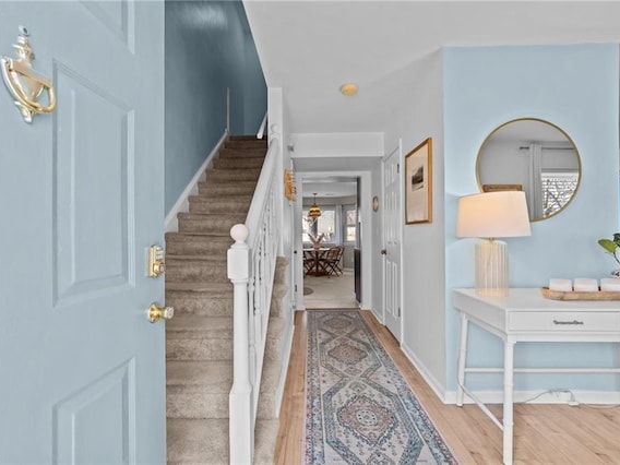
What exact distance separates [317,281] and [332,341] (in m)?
4.85

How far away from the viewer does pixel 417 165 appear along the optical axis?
115 inches

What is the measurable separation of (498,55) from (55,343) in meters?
2.80

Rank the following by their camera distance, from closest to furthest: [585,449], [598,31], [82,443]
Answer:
[82,443] → [585,449] → [598,31]

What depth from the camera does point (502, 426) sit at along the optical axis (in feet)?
5.85

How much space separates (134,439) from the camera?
831 mm

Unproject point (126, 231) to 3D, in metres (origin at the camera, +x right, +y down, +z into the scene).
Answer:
(-0.43, 0.00, 0.81)

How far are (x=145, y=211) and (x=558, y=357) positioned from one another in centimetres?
261

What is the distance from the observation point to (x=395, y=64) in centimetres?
260

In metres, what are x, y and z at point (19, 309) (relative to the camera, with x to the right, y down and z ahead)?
(-0.43, 0.11, 0.52)

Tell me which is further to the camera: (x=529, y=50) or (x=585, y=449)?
(x=529, y=50)

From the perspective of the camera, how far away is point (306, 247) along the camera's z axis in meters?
11.5

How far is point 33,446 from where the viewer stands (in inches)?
21.5

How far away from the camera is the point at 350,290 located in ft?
22.7

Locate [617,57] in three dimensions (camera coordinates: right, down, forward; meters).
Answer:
(2.03, -1.16, 2.34)

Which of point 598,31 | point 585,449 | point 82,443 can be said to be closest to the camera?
point 82,443

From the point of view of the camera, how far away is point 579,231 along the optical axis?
2.34m

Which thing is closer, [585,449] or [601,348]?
[585,449]

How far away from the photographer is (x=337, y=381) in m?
2.60

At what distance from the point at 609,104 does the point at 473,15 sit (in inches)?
45.8

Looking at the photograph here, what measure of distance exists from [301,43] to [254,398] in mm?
2116

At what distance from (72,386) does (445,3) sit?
7.51 ft
